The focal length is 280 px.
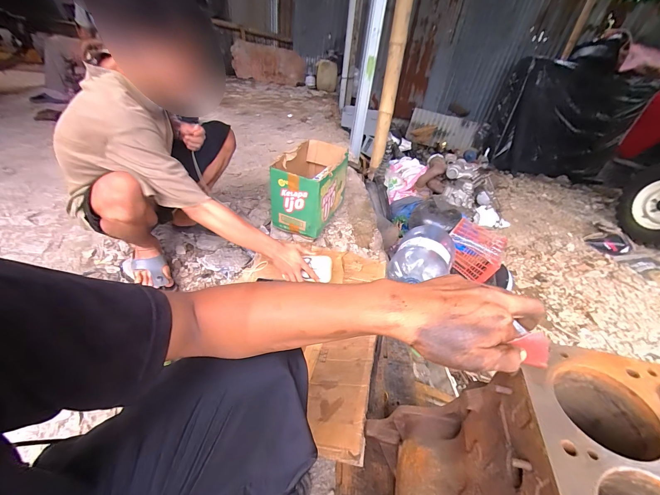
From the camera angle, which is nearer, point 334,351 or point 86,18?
point 334,351

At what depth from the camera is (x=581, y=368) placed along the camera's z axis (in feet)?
0.931

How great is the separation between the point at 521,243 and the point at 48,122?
3.215 meters

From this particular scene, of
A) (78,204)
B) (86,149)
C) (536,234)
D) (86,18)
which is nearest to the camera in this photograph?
(86,149)

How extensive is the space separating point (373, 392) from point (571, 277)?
6.734ft

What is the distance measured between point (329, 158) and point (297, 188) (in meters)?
0.364

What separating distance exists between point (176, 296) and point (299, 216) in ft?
2.676

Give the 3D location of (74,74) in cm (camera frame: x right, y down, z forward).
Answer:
(-170.0, -115.0, 189.7)

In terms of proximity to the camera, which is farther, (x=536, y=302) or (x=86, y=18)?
(x=86, y=18)

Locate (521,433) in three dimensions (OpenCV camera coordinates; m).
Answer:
(0.176, 0.171, 0.261)

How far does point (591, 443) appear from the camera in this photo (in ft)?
0.749

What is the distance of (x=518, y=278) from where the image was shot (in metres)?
1.998

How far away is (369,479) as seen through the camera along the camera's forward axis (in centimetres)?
59.7

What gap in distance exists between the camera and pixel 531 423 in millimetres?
251

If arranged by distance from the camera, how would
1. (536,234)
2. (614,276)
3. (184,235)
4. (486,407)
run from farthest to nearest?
(536,234) > (614,276) > (184,235) > (486,407)

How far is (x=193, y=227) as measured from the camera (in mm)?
1112

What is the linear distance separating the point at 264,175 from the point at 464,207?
1.220 meters

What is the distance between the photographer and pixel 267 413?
0.332 meters

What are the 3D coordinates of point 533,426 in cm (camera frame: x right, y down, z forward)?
(17.7, 15.6, 24.8)

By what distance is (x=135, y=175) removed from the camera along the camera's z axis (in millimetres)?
677

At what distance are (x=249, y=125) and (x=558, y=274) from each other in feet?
8.146

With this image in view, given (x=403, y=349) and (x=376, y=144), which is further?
(x=376, y=144)

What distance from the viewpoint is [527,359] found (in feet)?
0.901
